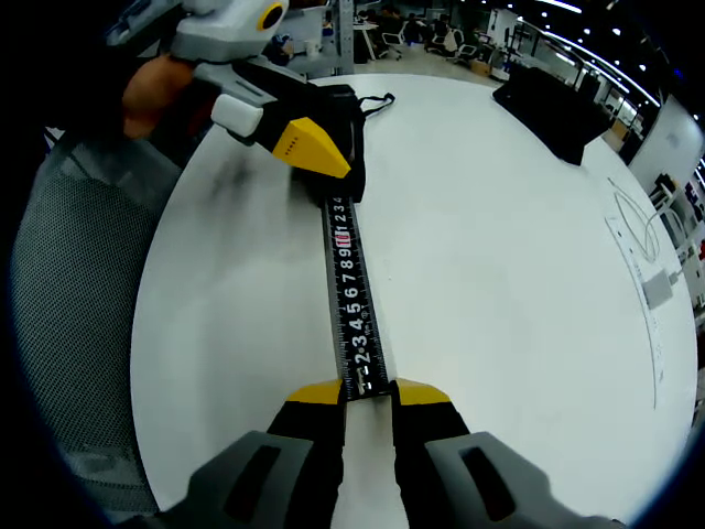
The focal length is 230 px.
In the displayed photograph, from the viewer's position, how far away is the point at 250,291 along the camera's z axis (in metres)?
0.15

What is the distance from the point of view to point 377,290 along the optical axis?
0.15 metres

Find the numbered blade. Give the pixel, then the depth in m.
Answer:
(354,285), 0.139 m

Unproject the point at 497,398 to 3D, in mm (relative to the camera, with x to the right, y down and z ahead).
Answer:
(86, 81, 115)

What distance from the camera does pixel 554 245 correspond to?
0.545 ft

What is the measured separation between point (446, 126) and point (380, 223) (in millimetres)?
199

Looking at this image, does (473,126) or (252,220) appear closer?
(252,220)

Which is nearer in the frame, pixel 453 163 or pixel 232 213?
pixel 232 213

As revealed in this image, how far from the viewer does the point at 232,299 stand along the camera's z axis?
0.489 feet

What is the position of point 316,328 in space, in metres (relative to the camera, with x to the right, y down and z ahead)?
(-0.028, 0.035, 0.140)

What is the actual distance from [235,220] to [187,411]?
163mm

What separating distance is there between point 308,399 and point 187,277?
0.15 m

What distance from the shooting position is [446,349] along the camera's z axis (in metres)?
0.13

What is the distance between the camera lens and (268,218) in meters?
0.18

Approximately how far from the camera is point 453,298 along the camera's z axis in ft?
0.48

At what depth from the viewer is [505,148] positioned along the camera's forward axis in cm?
23.5

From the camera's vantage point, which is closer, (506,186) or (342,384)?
(342,384)

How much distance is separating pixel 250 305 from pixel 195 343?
55 mm

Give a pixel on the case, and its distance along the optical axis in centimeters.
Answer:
(340, 111), 12.7 centimeters
